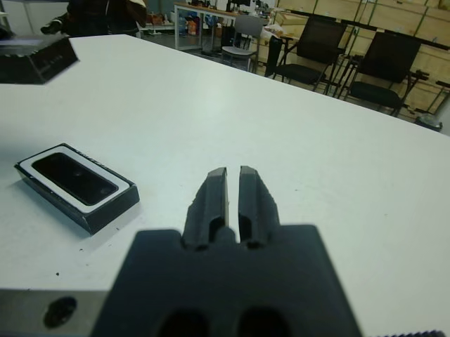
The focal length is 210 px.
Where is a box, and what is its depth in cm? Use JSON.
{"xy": [80, 186], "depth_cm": 18.0}
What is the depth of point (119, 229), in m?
0.178
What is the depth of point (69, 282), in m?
0.142
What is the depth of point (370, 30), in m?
1.891
